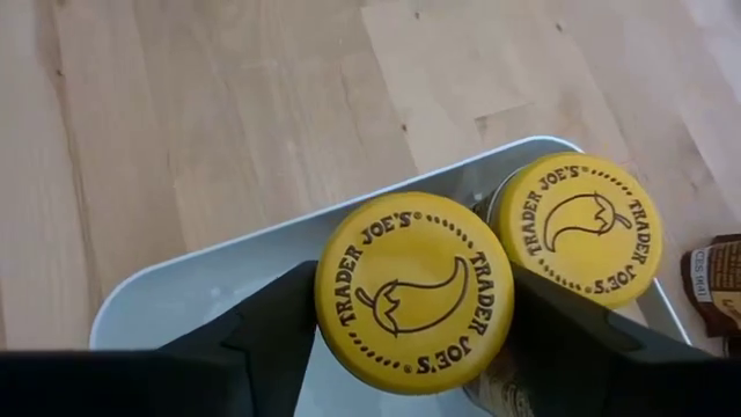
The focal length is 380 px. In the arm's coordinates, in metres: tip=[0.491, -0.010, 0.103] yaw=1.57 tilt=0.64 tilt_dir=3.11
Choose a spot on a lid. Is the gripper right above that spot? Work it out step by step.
Lid: pixel (336, 346)
Spot straight below the gripper: (409, 275)
Gap right in the picture ≈ -0.019 m
Gap up in the picture ≈ -0.019 m
Picture right, in the arm's axes = (cos(yaw), sin(yaw)) = (cos(1.57), sin(1.57)) = (0.001, 1.000)
Picture up, in the arm's axes = (-sin(yaw), cos(yaw)) = (-1.000, 0.001)
Move = gap right × picture right + gap up × picture up = -0.019 × (0.001, 1.000) + (-0.019) × (-1.000, 0.001) = (0.019, -0.019) m
Target = tip + move = (0.491, -0.010) + (0.019, -0.019) = (0.510, -0.029) m
Distance to move = √(0.019² + (-0.019)²) = 0.027 m
Lined up (within 0.02 m)? 0.027 ≥ 0.02, so no
